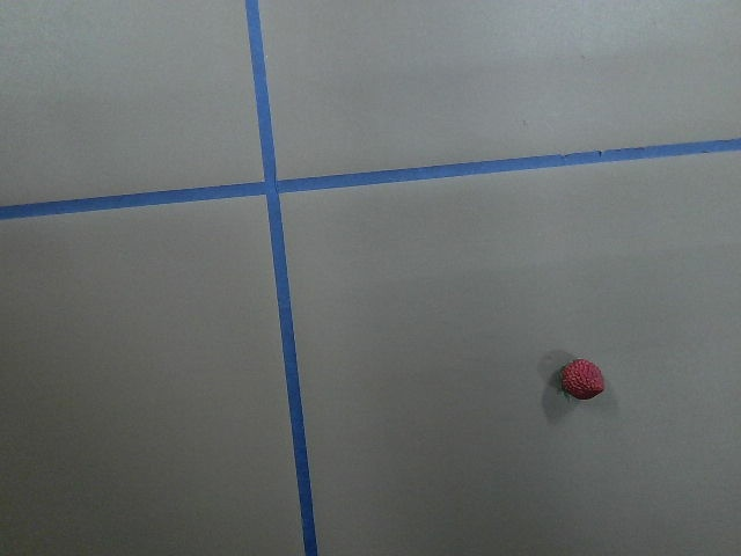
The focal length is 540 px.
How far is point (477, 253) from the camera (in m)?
0.431
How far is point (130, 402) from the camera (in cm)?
41.6
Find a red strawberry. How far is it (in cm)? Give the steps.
Pixel: (582, 381)
Endpoints: (562, 379), (602, 379)
Apparent size = 602 - 562 = 40 px
Actual size ≈ 2.9 cm
Depth = focal length * actual size / apparent size = 540 * 2.9 / 40 = 39.1 cm
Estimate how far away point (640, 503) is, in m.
0.442
